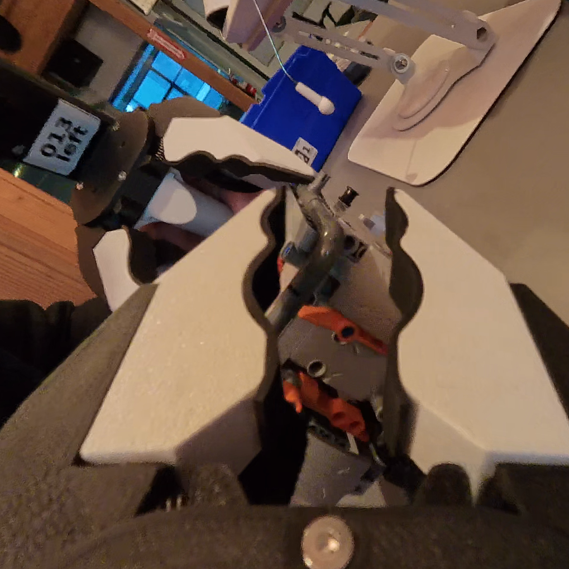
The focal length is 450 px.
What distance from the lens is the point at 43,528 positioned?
6.2cm

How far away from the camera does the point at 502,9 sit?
33.2cm

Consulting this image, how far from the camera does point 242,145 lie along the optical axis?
0.20m

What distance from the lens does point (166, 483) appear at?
2.67 inches

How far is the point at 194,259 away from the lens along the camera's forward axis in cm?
10.2

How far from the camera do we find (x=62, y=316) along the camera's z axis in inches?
21.87

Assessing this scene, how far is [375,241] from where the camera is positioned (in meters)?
0.15

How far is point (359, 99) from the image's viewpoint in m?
0.58
